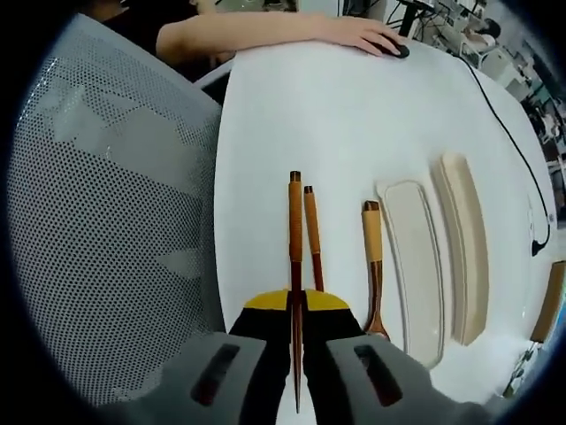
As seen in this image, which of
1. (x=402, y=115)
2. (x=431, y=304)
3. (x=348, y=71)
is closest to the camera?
(x=431, y=304)

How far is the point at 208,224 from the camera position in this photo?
20.6cm

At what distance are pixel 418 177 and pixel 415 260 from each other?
0.291ft

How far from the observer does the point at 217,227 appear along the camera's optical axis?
0.557 feet

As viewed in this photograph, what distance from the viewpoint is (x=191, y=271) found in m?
0.175

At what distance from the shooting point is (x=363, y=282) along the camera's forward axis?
0.152m

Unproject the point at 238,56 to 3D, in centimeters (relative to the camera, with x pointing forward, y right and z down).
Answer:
(23.2, -9.2, -25.6)

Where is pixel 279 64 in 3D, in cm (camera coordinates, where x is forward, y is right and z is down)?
(21.8, -2.0, -21.1)

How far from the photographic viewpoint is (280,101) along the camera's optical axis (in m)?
0.199

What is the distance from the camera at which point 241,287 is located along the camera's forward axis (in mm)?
157

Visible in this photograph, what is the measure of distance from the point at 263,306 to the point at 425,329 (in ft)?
0.611

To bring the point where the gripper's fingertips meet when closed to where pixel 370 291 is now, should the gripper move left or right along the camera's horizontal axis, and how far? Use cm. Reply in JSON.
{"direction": "right", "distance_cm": 6.1}

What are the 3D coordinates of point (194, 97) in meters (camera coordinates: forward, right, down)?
(0.170, -0.116, -0.128)

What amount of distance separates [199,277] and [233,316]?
63 mm

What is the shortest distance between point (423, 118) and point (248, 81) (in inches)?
9.63

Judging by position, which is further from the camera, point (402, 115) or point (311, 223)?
point (402, 115)

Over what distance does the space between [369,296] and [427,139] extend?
0.196 meters

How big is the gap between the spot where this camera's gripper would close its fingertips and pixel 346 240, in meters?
0.056

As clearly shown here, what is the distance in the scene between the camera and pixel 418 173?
0.558ft

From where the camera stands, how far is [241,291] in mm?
156

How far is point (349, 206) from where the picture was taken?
0.168 meters

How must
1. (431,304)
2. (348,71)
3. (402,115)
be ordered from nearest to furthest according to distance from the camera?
(431,304) → (402,115) → (348,71)

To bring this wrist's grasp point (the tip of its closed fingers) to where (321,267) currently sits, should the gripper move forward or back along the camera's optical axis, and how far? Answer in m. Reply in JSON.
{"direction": "forward", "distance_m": 0.028}

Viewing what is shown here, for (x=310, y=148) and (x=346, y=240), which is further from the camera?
(x=310, y=148)

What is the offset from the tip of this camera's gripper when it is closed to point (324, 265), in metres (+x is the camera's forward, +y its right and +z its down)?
(0.030, 0.016, -0.004)

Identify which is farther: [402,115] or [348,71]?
[348,71]

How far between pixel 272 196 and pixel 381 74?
0.244 meters
